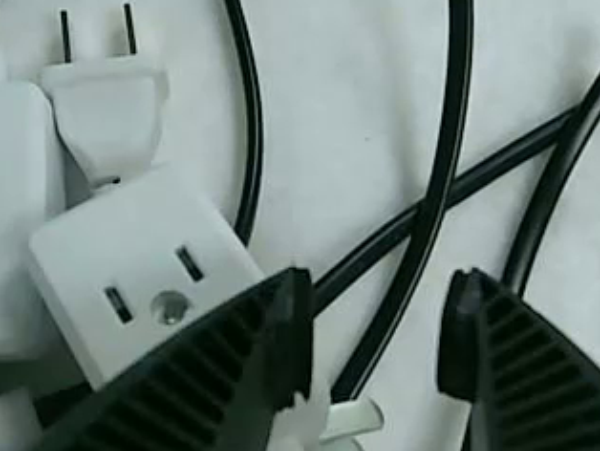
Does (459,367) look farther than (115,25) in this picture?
No

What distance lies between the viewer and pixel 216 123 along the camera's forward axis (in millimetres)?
182

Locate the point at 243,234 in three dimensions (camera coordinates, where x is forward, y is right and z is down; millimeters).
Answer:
(173, -11, 2)

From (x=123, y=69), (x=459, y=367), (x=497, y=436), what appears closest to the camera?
(x=497, y=436)

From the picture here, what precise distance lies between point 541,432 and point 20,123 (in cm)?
10.8

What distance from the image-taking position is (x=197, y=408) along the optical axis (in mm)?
107

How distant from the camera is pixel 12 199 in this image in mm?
156

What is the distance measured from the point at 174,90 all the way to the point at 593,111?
0.291 ft

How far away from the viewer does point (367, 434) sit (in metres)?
0.168

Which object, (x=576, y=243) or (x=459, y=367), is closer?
(x=459, y=367)

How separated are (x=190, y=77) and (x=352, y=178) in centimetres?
4.1

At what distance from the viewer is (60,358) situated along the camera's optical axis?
0.167 metres

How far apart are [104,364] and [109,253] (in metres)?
0.018

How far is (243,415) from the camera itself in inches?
4.35

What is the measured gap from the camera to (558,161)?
0.581ft

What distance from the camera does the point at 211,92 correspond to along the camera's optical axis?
0.602 ft

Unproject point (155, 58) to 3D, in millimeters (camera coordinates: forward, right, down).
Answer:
(175, -29, -34)

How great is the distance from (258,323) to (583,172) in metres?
0.090

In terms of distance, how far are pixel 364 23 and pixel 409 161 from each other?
0.033 m

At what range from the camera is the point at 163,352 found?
113 millimetres

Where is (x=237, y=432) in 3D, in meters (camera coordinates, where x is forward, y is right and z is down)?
(0.108, -0.008, 0.025)

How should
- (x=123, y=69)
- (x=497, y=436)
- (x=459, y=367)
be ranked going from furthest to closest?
(x=123, y=69), (x=459, y=367), (x=497, y=436)

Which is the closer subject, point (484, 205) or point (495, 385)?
point (495, 385)
